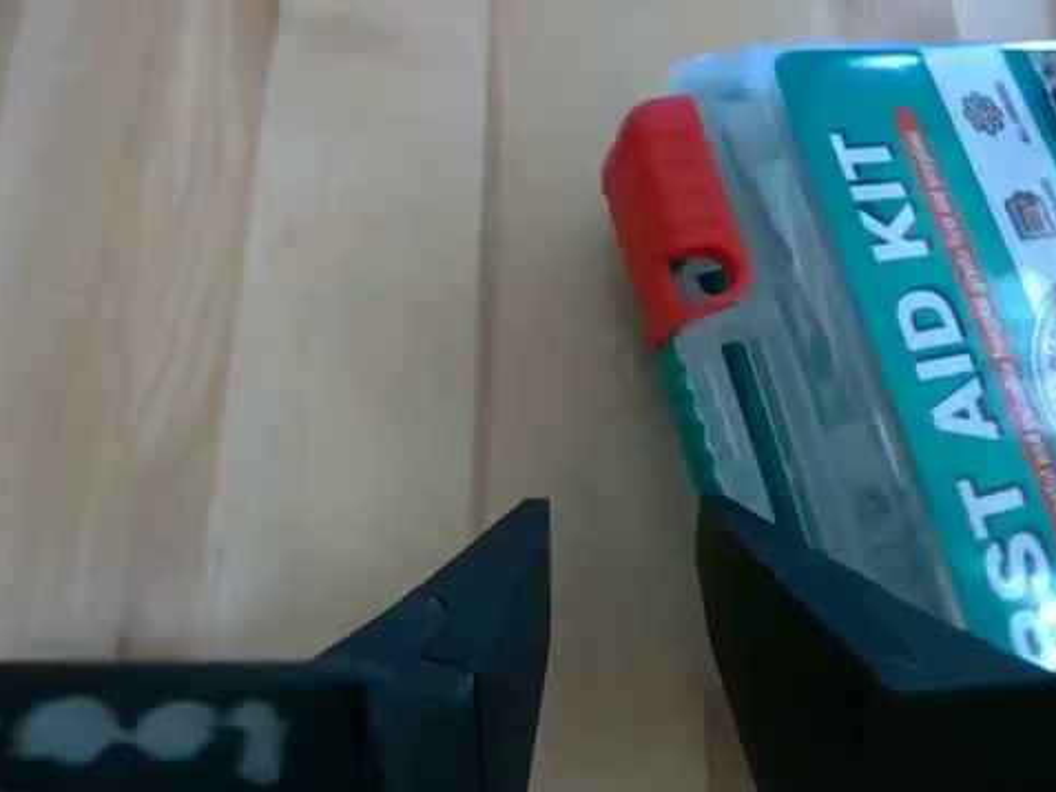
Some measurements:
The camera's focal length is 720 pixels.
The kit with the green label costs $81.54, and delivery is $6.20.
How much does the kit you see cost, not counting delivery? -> The kit costs $81.54.
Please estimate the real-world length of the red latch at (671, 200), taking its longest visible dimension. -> 38mm
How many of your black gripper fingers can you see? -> Two fingers
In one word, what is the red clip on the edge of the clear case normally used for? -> Fastening
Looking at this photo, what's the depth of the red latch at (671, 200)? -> 116mm
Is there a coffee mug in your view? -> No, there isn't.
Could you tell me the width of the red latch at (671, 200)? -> 21mm
